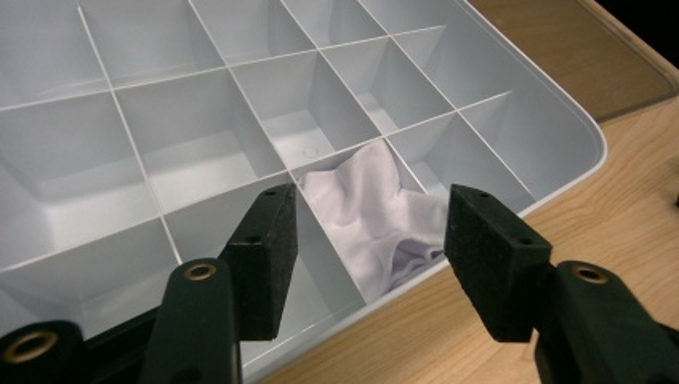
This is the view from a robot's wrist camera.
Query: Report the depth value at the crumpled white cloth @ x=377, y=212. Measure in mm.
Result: 228 mm
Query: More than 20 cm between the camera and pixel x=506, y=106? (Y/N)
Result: Y
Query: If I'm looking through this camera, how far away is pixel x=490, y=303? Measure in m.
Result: 0.080 m
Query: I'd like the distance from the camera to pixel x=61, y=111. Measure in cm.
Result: 18.9 cm
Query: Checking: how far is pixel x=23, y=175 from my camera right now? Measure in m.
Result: 0.205 m
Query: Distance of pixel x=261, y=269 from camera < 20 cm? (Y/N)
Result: Y
